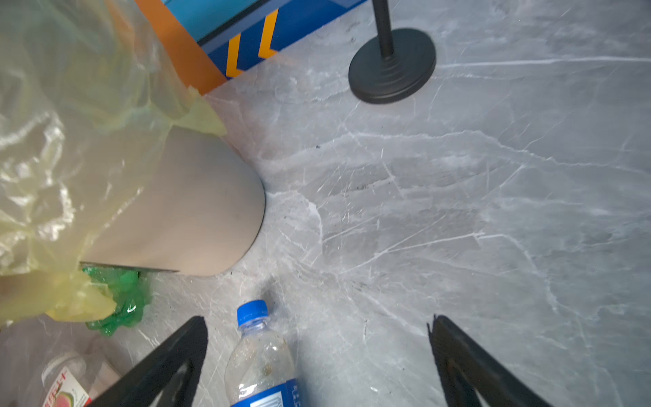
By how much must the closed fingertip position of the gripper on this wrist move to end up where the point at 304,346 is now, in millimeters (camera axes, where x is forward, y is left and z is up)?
(137, 12, -91)

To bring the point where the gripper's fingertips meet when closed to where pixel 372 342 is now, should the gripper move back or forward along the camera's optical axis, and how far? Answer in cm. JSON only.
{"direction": "forward", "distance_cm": 11.4}

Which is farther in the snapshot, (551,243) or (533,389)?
(551,243)

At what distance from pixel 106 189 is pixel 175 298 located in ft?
0.87

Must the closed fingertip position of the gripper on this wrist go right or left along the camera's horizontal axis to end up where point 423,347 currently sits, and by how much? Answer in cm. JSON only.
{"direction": "right", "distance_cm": 9.1}

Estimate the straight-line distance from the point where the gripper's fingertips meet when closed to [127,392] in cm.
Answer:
6.0

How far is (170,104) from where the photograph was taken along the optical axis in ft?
0.55

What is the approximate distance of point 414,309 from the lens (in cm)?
20.5

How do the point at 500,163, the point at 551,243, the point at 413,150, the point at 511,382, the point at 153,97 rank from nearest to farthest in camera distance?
the point at 511,382
the point at 153,97
the point at 551,243
the point at 500,163
the point at 413,150

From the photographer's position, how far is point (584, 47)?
23.0 centimetres

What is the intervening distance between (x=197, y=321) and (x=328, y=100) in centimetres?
32.0

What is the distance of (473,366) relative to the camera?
0.226 feet

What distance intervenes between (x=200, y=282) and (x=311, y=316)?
0.17 m

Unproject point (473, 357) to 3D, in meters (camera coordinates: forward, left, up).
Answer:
(0.069, -0.047, -0.045)

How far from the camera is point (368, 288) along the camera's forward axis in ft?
0.74

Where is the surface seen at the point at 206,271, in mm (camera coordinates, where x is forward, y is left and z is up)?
(280, 136, -85)

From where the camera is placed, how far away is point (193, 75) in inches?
18.95

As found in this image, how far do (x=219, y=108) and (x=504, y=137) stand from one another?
46.0cm

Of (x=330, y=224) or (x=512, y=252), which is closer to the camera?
(x=512, y=252)

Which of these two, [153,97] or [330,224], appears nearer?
[153,97]

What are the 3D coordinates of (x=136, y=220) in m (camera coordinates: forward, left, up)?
(0.173, 0.136, -0.016)

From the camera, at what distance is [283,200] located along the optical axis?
0.31 m

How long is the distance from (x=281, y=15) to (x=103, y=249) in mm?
435

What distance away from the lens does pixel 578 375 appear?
0.508 feet

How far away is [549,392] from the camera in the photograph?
0.515ft

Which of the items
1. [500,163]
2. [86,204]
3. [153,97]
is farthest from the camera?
[500,163]

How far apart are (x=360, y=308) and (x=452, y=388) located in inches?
5.81
